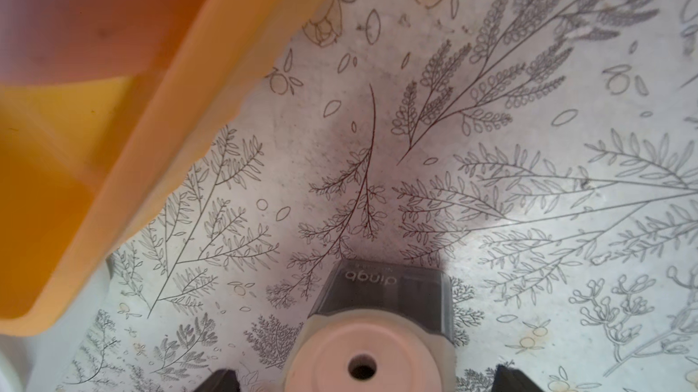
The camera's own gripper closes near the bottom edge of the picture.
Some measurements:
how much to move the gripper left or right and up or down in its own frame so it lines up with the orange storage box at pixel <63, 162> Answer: 158 mm to the left and 43 mm up
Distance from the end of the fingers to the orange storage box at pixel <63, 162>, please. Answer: 187 mm
